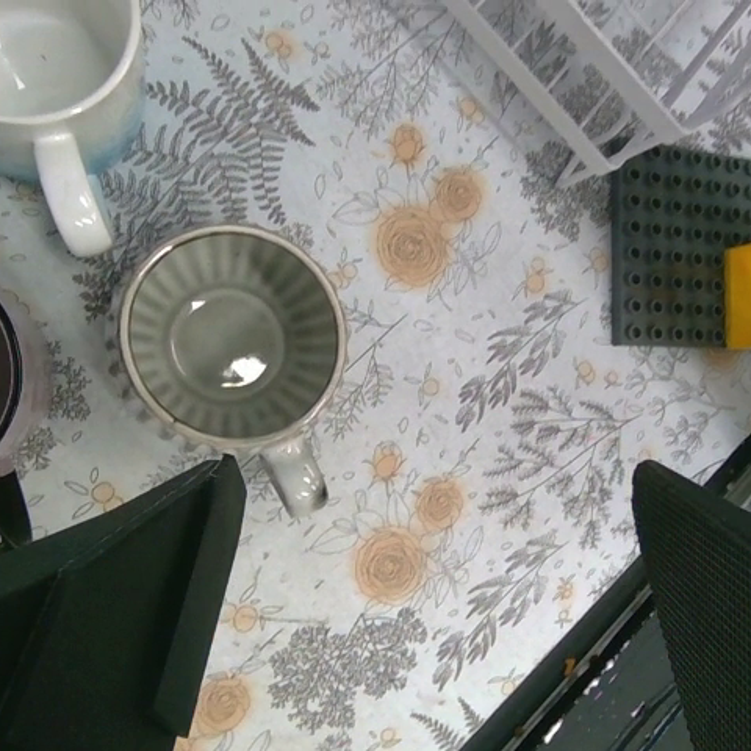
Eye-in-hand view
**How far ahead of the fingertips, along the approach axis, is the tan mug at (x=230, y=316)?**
~155 mm

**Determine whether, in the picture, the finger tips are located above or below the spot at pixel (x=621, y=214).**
below

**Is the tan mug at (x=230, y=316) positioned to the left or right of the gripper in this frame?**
left

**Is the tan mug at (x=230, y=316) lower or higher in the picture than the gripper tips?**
higher

